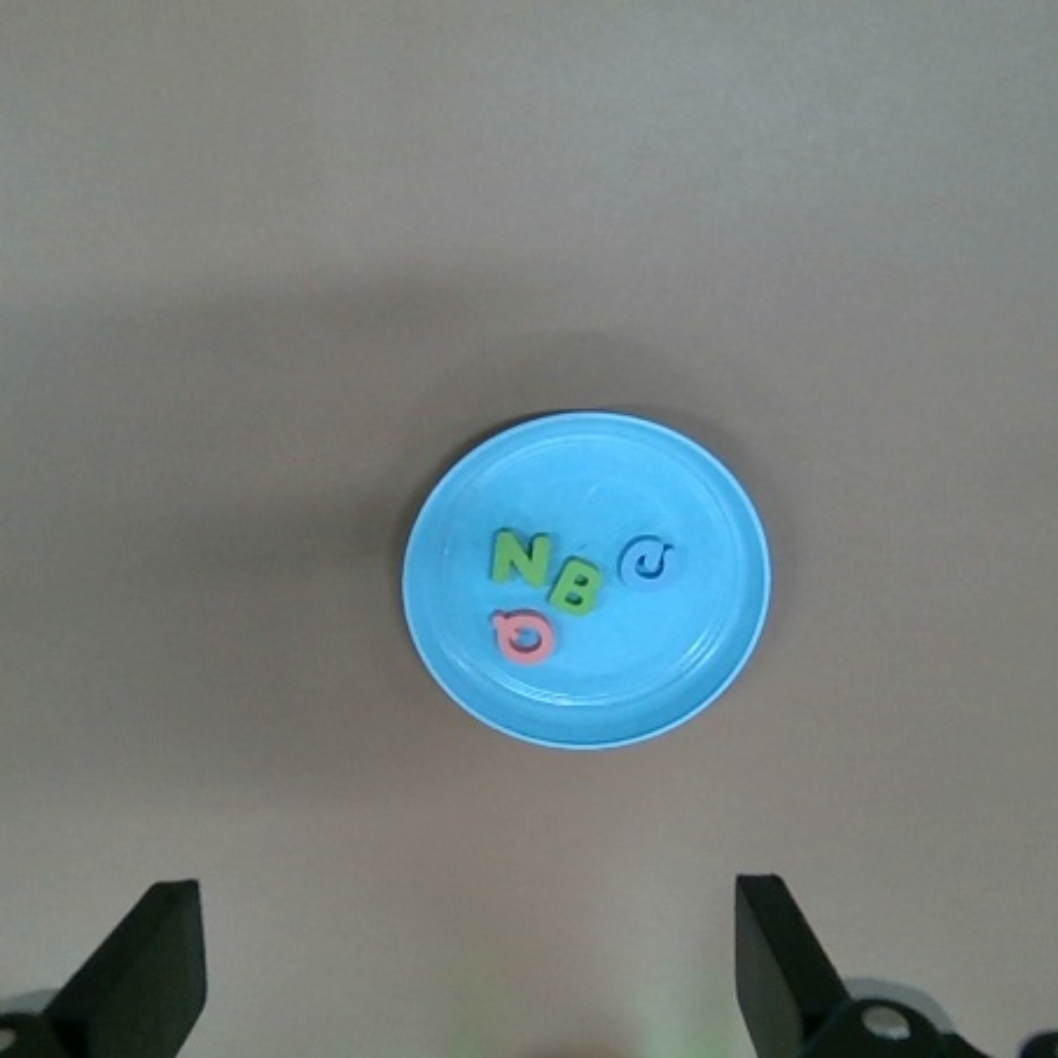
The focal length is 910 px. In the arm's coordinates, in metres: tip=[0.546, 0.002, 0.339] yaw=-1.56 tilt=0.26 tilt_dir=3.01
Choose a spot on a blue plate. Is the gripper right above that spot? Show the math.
Blue plate: pixel (697, 666)
Spot straight below the gripper: (525, 448)
Error right in the image ≈ 0.098 m
Error up in the image ≈ -0.128 m
Image right, in the arm's axes = (cos(yaw), sin(yaw)) = (cos(-1.56), sin(-1.56)) = (0.011, -1.000)
Image up, in the arm's axes = (-sin(yaw), cos(yaw)) = (1.000, 0.011)
Move = error right × image right + error up × image up = 0.098 × (0.011, -1.000) + (-0.128) × (1.000, 0.011) = (-0.127, -0.099) m
Goal = tip + move = (0.546, 0.002) + (-0.127, -0.099) = (0.419, -0.097) m
Length of the move = √((-0.127)² + (-0.099)²) = 0.161 m
Lined up (within 0.02 m)? 0.161 ≥ 0.02, so no
